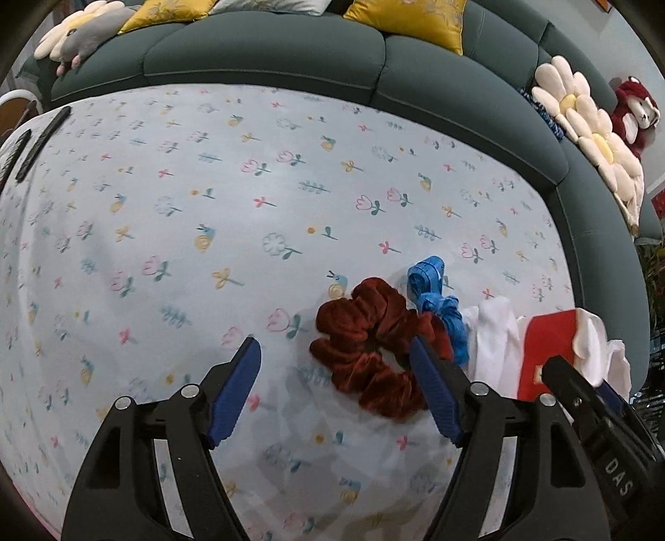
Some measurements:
the spot at column 156, row 189 ↔ the spot at column 271, row 261 distance (cm): 11.9
the spot at column 419, row 88 z distance from camera (cm): 48.0
real distance the spot at column 434, row 271 to the spot at column 199, row 184 (cm): 18.4
the spot at column 156, row 189 distance from viewpoint (cm): 16.3
camera range to the spot at column 244, row 139 (cm): 19.8
camera-to-spot at column 246, row 152 distance (cm): 19.2
